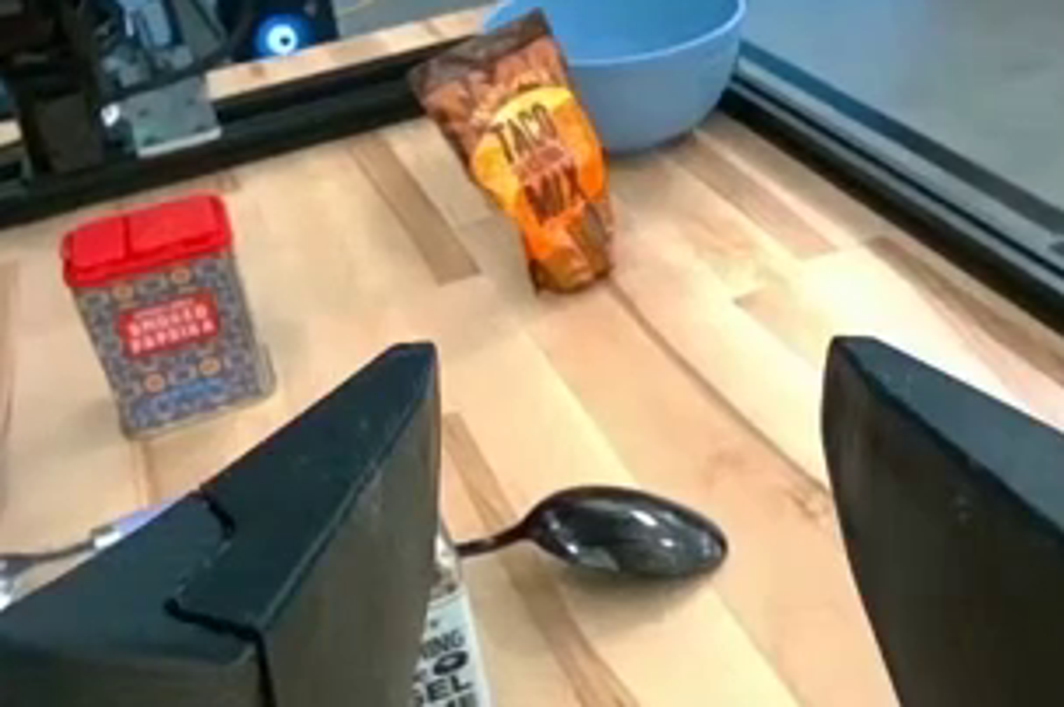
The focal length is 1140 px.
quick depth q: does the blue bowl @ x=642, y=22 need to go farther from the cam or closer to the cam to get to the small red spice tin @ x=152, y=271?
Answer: closer
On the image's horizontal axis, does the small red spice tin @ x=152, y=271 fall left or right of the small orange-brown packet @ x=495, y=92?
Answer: left
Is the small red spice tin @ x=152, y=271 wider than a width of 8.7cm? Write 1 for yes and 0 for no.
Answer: 0
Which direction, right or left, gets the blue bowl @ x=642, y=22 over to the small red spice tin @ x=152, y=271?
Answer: left
